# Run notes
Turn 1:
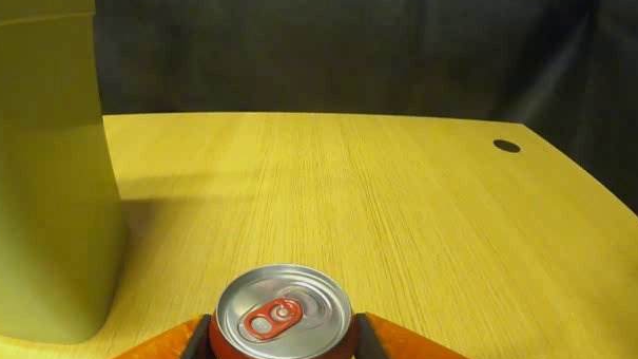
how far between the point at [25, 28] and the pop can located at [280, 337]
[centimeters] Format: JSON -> {"answer_cm": 20.2}
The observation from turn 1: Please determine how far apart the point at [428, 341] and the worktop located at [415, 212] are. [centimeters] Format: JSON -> {"answer_cm": 26.0}
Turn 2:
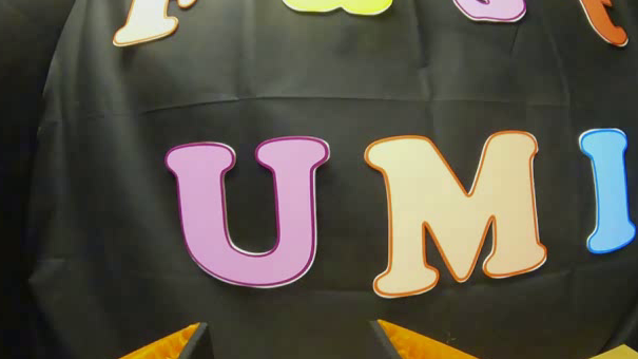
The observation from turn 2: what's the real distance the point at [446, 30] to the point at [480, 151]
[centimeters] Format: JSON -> {"answer_cm": 27.5}
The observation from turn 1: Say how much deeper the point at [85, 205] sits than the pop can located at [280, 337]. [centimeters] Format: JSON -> {"answer_cm": 9.2}
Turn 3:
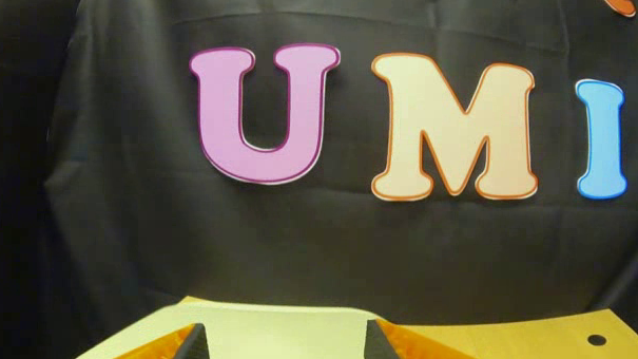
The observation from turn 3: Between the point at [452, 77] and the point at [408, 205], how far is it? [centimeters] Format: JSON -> {"answer_cm": 28.3}
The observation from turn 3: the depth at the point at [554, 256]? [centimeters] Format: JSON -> {"answer_cm": 60.1}
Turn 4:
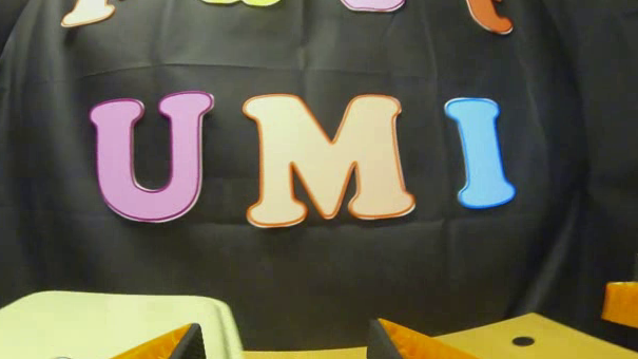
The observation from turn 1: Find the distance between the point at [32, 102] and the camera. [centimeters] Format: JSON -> {"answer_cm": 12.7}
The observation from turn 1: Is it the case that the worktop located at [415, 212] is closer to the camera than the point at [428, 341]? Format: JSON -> {"answer": false}
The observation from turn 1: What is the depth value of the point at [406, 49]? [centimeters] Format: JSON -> {"answer_cm": 59.2}
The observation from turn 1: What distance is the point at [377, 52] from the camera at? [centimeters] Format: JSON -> {"answer_cm": 59.3}
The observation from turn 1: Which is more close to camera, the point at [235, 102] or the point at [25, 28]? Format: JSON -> {"answer": "point at [25, 28]"}
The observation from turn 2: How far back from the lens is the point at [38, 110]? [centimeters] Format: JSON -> {"answer_cm": 53.0}
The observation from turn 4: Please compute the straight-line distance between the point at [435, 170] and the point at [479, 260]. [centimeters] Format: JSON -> {"answer_cm": 26.2}
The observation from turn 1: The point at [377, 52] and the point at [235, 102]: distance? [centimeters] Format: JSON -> {"answer_cm": 29.6}
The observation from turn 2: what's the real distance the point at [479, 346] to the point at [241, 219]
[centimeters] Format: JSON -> {"answer_cm": 53.6}
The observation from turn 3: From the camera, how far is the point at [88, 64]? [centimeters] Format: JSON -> {"answer_cm": 61.1}
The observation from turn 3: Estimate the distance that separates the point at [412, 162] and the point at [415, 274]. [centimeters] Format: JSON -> {"answer_cm": 25.8}
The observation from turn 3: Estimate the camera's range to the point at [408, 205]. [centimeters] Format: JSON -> {"answer_cm": 60.9}
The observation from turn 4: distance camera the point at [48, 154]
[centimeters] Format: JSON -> {"answer_cm": 59.4}
